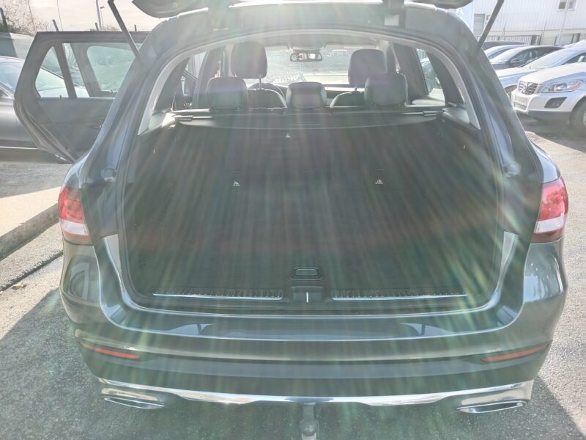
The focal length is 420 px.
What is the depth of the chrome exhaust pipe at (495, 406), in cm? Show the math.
Edges: (457, 410), (526, 402)
Actual span: about 24.1 cm
Span in pixels = sqrt((526 - 457)^2 + (410 - 402)^2) = 69 px
Depth = focal length * actual span / span in pixels = 420 * 24.1 / 69 = 146.7 cm
